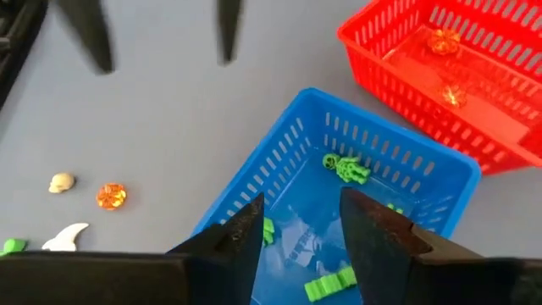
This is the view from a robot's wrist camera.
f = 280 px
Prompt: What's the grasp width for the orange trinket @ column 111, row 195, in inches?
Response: I'd estimate 1 in.

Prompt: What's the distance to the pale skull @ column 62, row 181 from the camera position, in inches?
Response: 10 in, roughly.

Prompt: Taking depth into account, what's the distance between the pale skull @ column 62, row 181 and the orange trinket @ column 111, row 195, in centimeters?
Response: That's roughly 6 cm.

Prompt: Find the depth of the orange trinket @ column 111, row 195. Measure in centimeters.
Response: About 24 cm.

